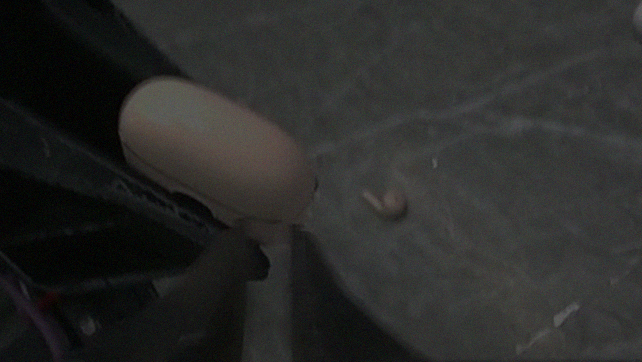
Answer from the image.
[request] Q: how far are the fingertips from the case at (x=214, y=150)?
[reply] 3.1cm.
